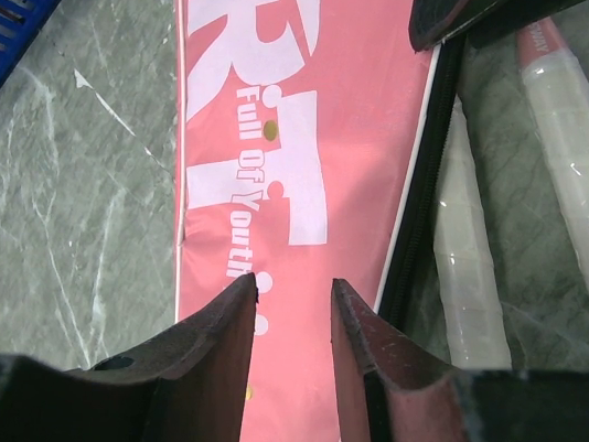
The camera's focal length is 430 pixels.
the spot at pixel (477,259) depth from viewpoint (inches) = 7.6
farther item, the spot at pixel (120,218) vs the spot at pixel (222,320) = spot at pixel (120,218)
lens-to-spot at pixel (418,376) distance (inches) = 2.7
depth reading for the spot at pixel (261,257) (inches) = 9.6
the spot at pixel (205,355) depth (inches) = 3.2
